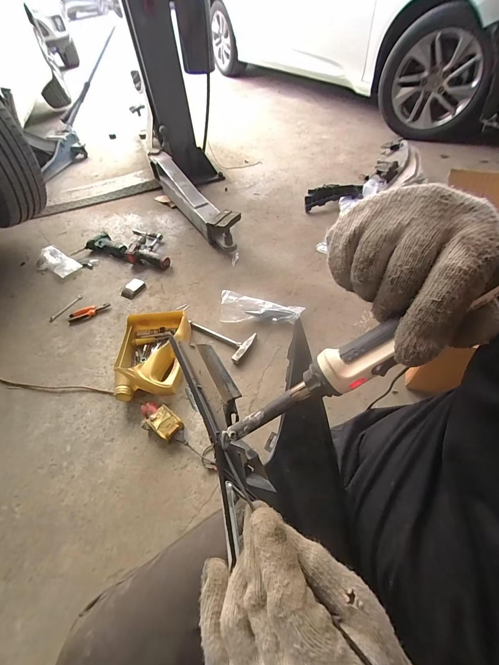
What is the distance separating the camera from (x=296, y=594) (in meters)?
0.16

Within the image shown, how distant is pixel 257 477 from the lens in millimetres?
252

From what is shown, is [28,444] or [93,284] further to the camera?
[93,284]

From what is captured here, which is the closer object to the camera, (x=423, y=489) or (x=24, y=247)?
(x=423, y=489)

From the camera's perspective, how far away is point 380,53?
2.03 m

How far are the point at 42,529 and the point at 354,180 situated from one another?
1.95 m

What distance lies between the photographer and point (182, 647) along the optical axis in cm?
25.1

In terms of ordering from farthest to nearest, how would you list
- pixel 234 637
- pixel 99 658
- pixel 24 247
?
pixel 24 247 > pixel 99 658 > pixel 234 637

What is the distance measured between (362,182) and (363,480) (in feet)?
5.62

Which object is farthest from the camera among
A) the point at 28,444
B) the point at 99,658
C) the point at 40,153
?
the point at 40,153

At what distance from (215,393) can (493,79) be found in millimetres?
2309

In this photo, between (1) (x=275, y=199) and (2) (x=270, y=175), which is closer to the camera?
(1) (x=275, y=199)

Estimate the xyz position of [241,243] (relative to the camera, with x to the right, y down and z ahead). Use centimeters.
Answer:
(-3.7, -41.2, 136.0)

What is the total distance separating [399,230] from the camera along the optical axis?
0.539 ft

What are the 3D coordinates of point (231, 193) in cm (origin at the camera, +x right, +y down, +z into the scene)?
(-10.4, -79.0, 167.9)

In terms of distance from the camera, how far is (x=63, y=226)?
1599 millimetres

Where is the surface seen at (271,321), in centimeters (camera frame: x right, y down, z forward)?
(7.6, -3.8, 103.8)

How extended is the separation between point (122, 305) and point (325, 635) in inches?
46.41

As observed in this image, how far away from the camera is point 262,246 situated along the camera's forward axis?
1351 mm

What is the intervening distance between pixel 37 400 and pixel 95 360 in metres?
0.20

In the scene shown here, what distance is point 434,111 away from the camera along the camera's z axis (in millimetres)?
1880

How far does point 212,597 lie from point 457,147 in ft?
8.00

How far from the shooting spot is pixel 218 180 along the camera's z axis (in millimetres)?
1803
